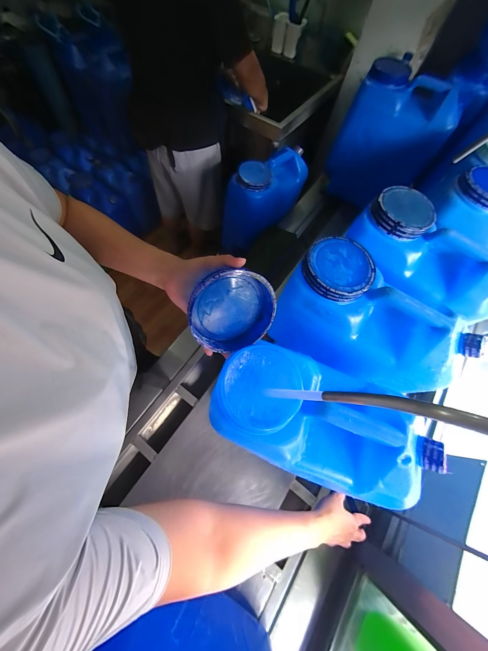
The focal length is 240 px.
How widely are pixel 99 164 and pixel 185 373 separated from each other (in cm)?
140.5

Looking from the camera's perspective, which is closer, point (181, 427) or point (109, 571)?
point (109, 571)

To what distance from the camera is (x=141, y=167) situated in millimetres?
1319

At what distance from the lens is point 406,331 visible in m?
0.474

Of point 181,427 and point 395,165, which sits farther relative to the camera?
point 395,165

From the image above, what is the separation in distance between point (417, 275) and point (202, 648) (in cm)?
74.1

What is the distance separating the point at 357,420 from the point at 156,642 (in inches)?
16.20

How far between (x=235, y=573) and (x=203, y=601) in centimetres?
23.4

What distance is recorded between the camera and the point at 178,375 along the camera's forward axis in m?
0.743

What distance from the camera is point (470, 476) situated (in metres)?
0.579

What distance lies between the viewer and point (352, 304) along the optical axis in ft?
1.402

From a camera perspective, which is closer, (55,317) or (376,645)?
(55,317)

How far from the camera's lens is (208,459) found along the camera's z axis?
2.253 feet

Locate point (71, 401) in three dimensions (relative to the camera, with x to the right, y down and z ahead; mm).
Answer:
(-158, 68, 215)

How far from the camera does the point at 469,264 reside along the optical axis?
1.645 feet

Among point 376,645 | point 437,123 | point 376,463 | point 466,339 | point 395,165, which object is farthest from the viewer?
point 395,165

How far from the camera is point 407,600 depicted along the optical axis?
0.470 meters

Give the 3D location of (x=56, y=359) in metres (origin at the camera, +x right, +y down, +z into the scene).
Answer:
(-0.176, 0.030, 0.216)

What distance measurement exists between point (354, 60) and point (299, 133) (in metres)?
0.455

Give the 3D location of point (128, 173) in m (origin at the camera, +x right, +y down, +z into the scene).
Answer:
(-0.701, -0.918, 1.334)

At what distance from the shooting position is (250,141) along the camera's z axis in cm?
94.0

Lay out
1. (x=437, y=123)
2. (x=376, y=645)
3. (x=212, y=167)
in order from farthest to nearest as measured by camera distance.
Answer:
(x=212, y=167) → (x=437, y=123) → (x=376, y=645)

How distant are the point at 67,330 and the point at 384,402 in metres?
0.284
